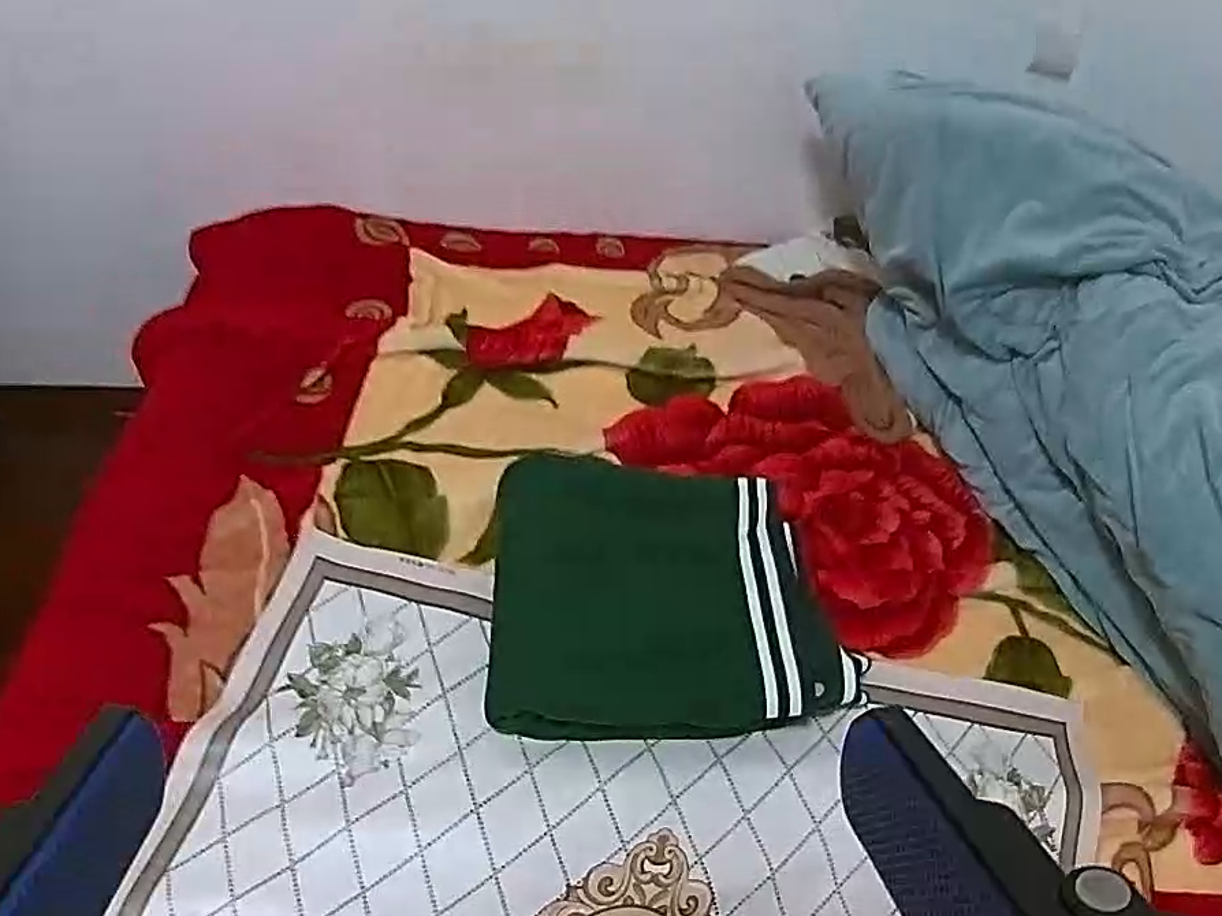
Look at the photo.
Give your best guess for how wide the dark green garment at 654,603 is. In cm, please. About 35.5 centimeters across.
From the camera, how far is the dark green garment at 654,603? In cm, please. Close to 85.3 centimeters.
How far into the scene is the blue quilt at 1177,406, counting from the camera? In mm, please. I'd estimate 754 millimeters.
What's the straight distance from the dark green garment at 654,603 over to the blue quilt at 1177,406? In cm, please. Around 69.8 centimeters.
